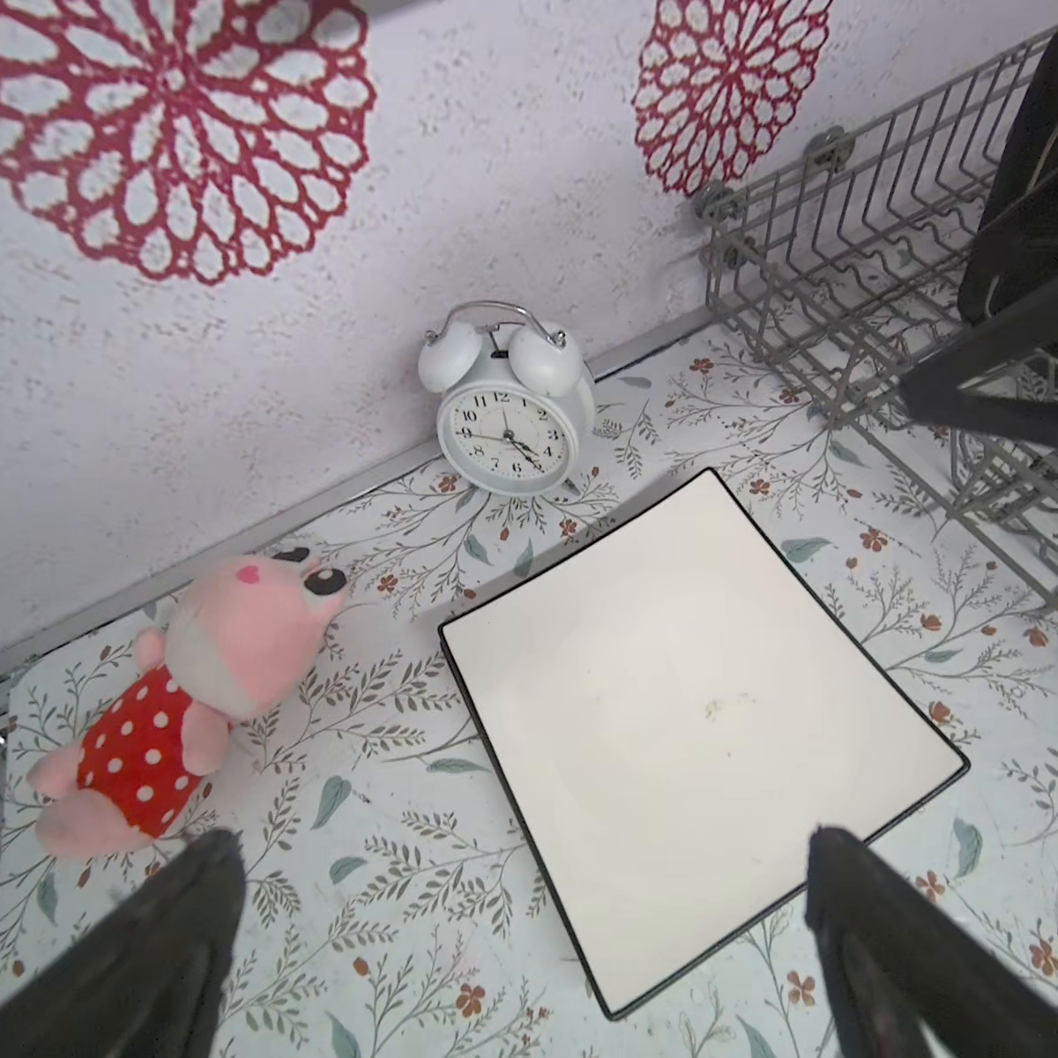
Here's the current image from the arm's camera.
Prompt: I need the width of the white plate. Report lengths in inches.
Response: 8.5 inches.

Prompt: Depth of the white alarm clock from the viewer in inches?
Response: 14.8 inches.

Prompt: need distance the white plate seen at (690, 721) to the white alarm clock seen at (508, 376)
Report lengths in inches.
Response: 9.0 inches.

